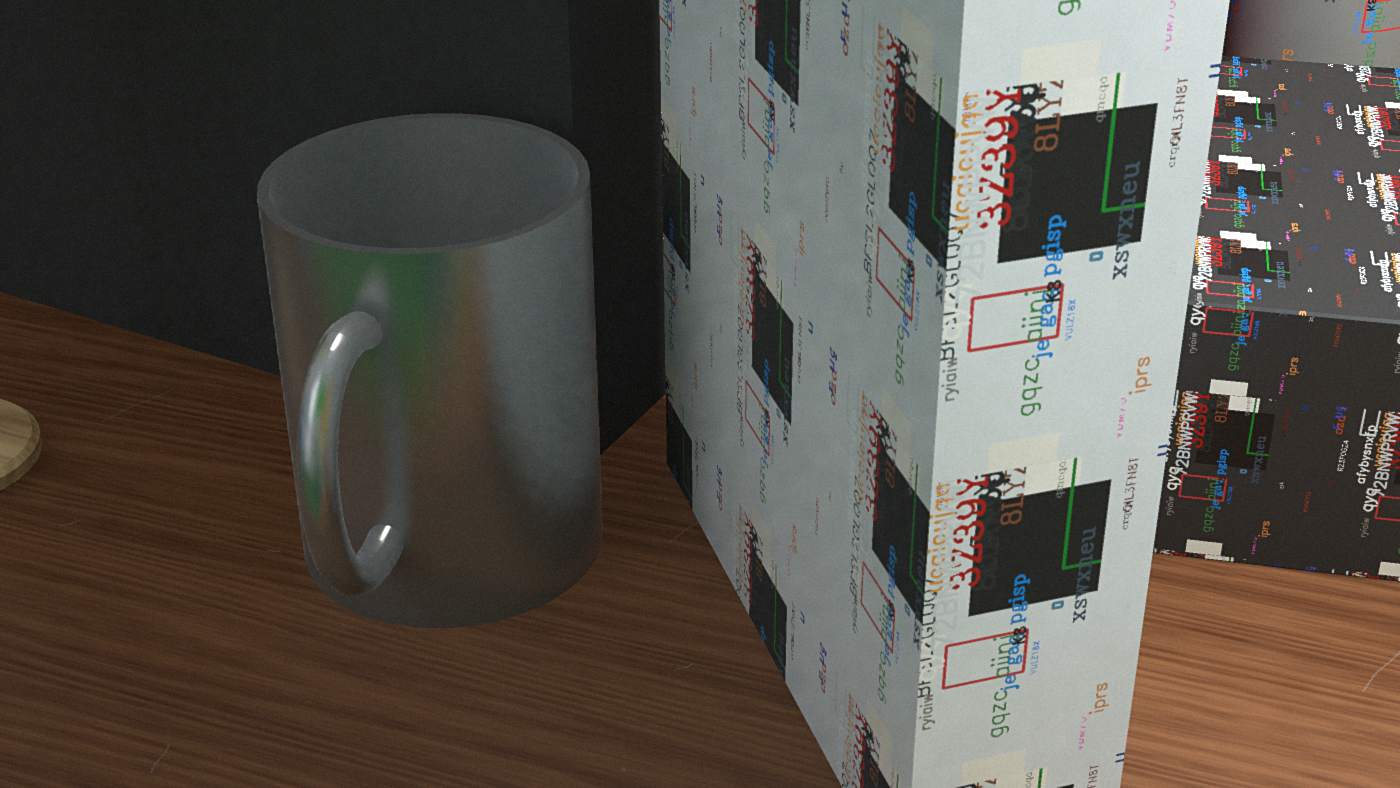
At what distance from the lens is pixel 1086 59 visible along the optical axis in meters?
0.352

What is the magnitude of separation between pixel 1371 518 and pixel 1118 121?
22.8 centimetres

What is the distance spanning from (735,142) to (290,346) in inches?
5.02

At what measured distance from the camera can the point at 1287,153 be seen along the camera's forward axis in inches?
23.68

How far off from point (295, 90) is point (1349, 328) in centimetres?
30.7

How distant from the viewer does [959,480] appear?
0.392 m

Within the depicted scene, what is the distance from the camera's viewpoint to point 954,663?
41.6 cm

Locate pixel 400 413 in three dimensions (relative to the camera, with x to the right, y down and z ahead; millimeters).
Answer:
(-76, 5, 501)

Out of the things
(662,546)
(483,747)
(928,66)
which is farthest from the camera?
(662,546)

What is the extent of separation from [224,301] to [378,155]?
0.406 feet

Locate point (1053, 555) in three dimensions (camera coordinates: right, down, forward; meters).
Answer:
(0.073, 0.033, 0.409)

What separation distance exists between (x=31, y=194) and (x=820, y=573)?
1.118 ft

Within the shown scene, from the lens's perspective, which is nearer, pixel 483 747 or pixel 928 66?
pixel 928 66

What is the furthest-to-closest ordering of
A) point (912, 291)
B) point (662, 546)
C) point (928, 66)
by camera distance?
point (662, 546) → point (912, 291) → point (928, 66)

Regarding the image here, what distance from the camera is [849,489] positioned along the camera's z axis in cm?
44.0

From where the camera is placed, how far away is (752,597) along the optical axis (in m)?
0.533

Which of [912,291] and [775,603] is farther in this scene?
[775,603]

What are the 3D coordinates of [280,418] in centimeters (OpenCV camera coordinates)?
(-13.3, 0.8, 62.9)

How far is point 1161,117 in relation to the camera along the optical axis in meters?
0.363

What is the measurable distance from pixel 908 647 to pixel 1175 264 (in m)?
0.099

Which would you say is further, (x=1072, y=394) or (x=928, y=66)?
(x=1072, y=394)

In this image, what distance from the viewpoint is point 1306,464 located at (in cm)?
53.9

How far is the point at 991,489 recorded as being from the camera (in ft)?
1.297
